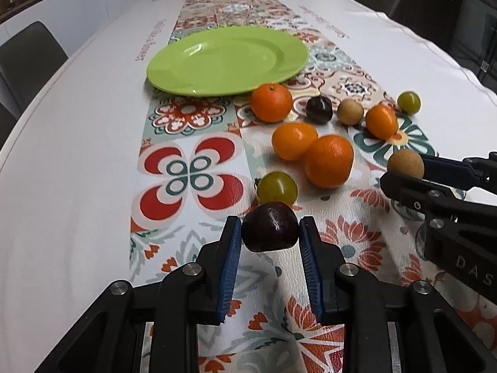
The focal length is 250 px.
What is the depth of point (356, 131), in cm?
23.0
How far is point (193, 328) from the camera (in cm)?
5.5
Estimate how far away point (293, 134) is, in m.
0.188
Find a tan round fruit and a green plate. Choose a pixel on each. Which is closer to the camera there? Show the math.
Tan round fruit: pixel (349, 111), depth ≈ 22.1 cm
Green plate: pixel (233, 60), depth ≈ 32.3 cm
Depths: 22.1 < 32.3
Closer: tan round fruit
